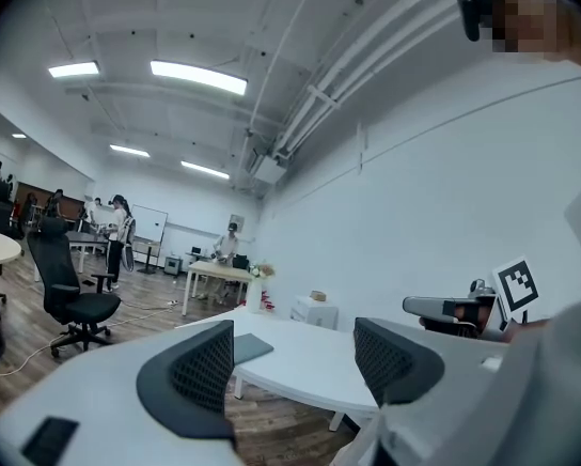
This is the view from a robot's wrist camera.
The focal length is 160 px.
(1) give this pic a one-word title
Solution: workspace
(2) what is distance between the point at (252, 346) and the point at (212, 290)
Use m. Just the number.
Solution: 3.26
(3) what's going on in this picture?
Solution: a wide, tilted view of a big white-walled room with tables, a black office chair and a few people standing around, with dark gripper fingers in the foreground.
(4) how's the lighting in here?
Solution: it's lit by bright ceiling lights, with a cool, slightly bluish tint.
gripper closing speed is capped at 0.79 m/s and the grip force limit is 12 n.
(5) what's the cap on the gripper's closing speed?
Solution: 0.79 m/s
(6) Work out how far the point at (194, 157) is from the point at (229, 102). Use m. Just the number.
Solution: 2.56
